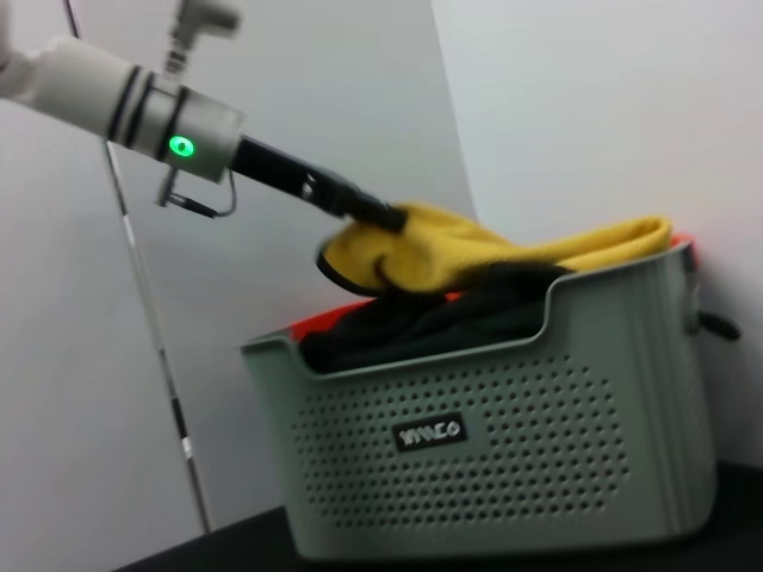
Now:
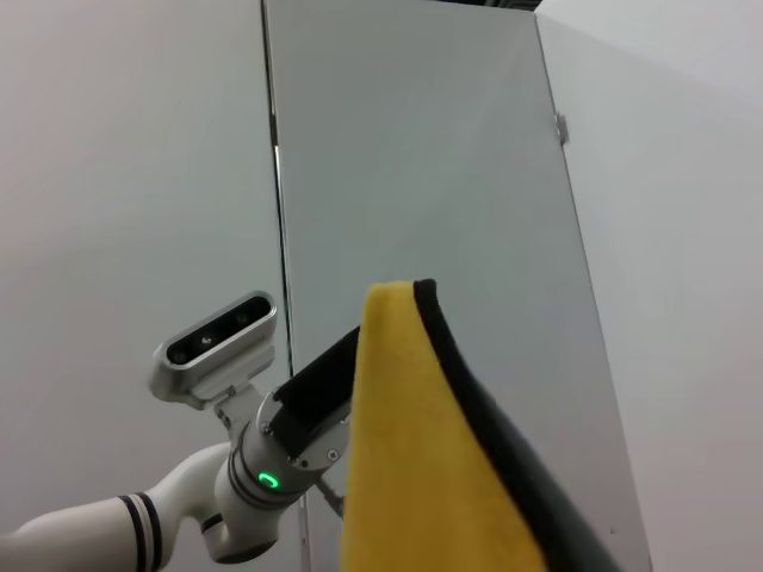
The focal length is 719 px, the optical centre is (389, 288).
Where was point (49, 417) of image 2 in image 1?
out of view
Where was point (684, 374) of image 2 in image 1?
[503, 45]
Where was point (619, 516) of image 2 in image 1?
[446, 196]
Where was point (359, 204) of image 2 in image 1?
out of view
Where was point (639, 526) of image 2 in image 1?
[464, 202]
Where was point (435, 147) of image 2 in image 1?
out of view
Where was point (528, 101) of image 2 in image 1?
out of view
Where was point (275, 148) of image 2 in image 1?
out of view
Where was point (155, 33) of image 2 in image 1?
out of view
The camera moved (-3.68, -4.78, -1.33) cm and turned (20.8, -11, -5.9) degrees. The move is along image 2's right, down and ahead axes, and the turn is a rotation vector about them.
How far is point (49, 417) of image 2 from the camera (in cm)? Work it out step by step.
Same point in image 1: out of view, so can't triangulate
Depth ≈ 74.4 cm
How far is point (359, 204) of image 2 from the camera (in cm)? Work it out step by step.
Same point in image 1: out of view, so can't triangulate
Depth ≈ 90.7 cm
